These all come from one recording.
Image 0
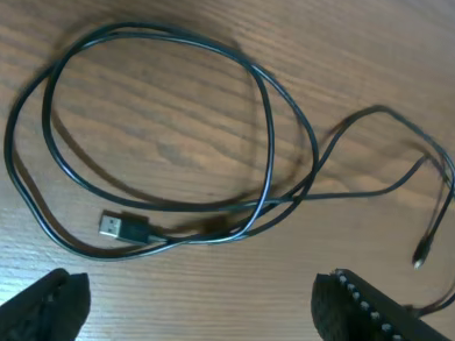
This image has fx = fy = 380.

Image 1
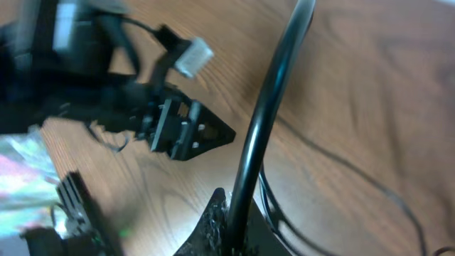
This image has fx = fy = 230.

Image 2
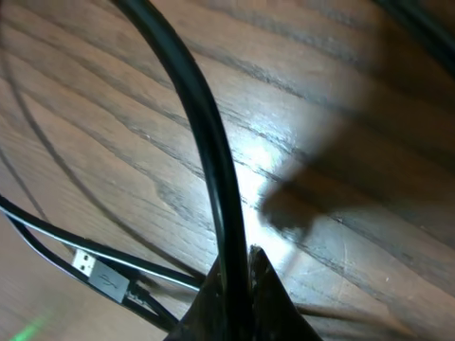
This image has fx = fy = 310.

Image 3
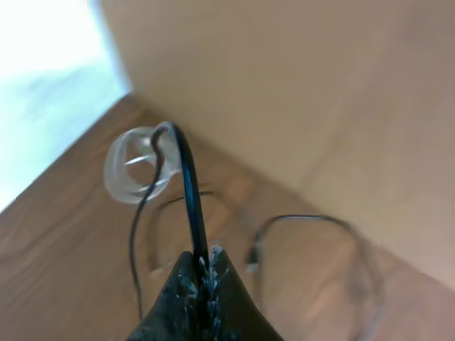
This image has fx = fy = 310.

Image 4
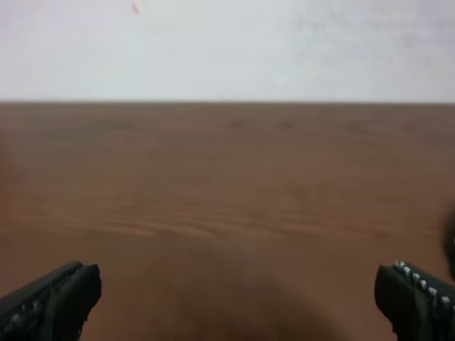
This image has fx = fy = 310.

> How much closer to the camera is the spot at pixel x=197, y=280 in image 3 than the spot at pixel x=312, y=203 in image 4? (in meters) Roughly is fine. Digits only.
0.28
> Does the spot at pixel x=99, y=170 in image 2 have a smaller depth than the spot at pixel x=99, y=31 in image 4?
yes
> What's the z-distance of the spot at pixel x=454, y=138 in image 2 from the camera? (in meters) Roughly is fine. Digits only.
0.07
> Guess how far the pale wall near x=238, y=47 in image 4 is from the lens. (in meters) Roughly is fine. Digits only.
0.55
